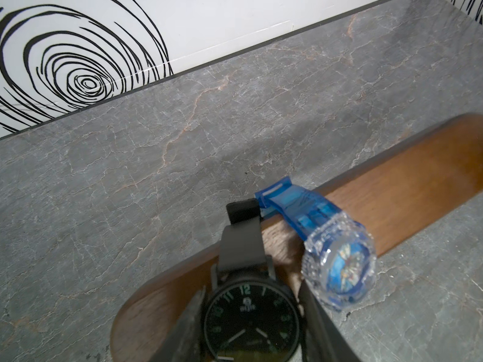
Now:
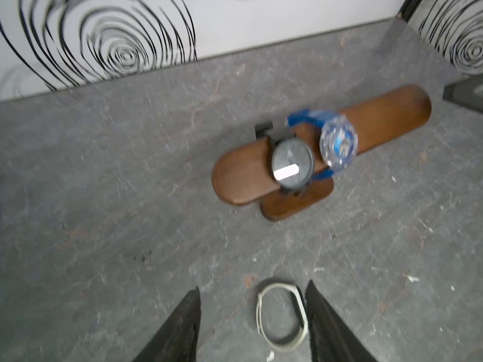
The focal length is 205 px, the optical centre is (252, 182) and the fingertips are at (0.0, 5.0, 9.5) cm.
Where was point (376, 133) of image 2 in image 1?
[407, 217]
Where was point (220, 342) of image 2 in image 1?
out of view
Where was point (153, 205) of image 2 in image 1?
[112, 278]
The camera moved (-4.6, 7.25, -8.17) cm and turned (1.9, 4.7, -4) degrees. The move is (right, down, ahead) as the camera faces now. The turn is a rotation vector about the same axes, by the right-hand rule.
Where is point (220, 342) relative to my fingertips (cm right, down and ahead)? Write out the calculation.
Match in image 1: out of view, so can't triangulate
Depth by eye ≈ 24.8 cm
Right of the camera ≈ -3.8 cm
Down from the camera ≈ 18.2 cm
Offset = (right, down, depth) - fingertips = (-3.8, 18.2, 24.8) - (0.0, 5.0, 9.5) = (-3.8, 13.2, 15.3) cm
If I closed now, would that point be between the fingertips? no
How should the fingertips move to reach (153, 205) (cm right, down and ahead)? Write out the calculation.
Match in image 1: (112, 278)
Lens distortion: small
Corrected for the turn = (112, 278) rotated by (-1.9, -4.7, 4) degrees = (76, 282)
Disparity in x = 76 - 153 = -77 px
Pixels from centre = 76 - 252 = -176 px
Depth = (focal length × move right - pixels from centre × move ahead) / disparity = (205 × (-4.6) - (-176) × (-8.17)) / (-77) = (-943 - 1437.92) / (-77) = -2380.92 / (-77) = 30.9 cm
Right of the camera ≈ -14.9 cm
Down from the camera ≈ 3.3 cm
Offset = (right, down, depth) - fingertips = (-14.9, 3.3, 30.9) - (0.0, 5.0, 9.5) = (-14.9, -1.7, 21.4) cm
If I closed now, would that point be between the fingertips? no
